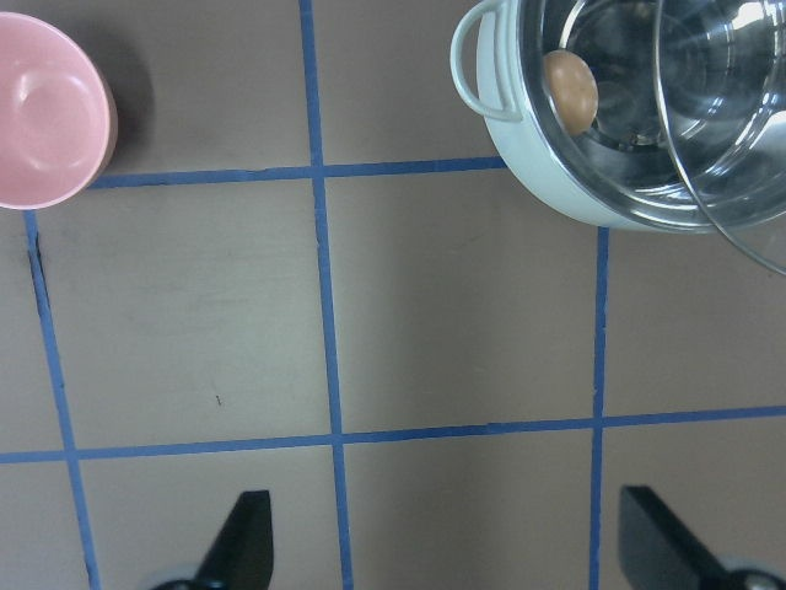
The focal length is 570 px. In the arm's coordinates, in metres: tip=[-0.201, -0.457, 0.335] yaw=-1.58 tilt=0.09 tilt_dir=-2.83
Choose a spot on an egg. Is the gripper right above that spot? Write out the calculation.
Egg: at (569, 76)
Going straight down, the gripper lands at: (399, 289)
Gap right in the picture ≈ 0.115 m
Gap up in the picture ≈ 0.158 m
Picture right, in the arm's axes = (cos(yaw), sin(yaw)) = (cos(-1.58), sin(-1.58)) = (-0.009, -1.000)
Picture up, in the arm's axes = (-sin(yaw), cos(yaw)) = (1.000, -0.009)
Move = gap right × picture right + gap up × picture up = 0.115 × (-0.009, -1.000) + 0.158 × (1.000, -0.009) = (0.157, -0.116) m
New position = tip + move = (-0.201, -0.457) + (0.157, -0.116) = (-0.044, -0.573) m
Length of the move = √(0.157² + (-0.116)²) = 0.195 m
Lined up (within 0.02 m)? 0.195 ≥ 0.02, so no
